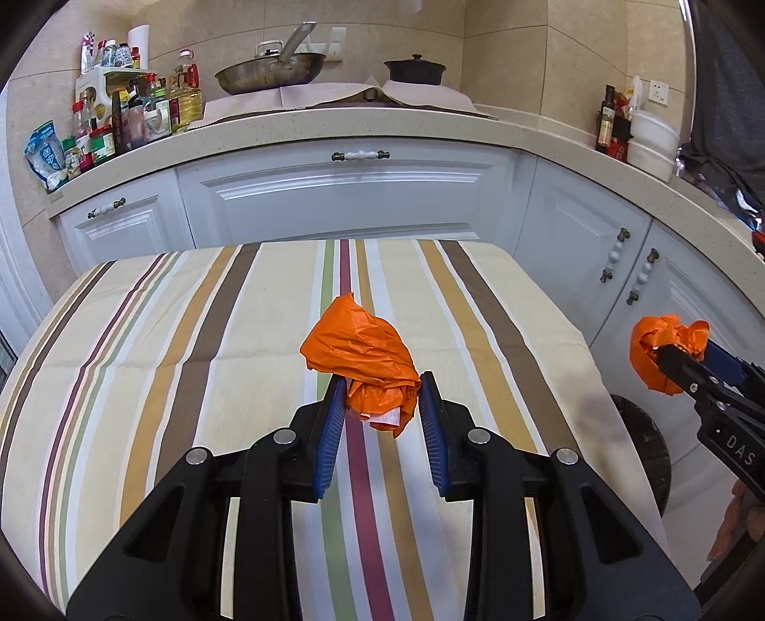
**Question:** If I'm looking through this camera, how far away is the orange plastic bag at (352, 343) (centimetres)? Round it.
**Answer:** Around 11 cm.

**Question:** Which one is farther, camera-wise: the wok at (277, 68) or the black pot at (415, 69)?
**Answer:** The black pot.

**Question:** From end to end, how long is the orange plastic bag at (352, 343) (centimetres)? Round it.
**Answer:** Around 5 cm.

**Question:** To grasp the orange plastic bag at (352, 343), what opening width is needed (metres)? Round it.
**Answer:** Around 0.03 m.

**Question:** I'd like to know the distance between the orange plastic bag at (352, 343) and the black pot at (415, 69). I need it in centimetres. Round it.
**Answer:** Around 87 cm.

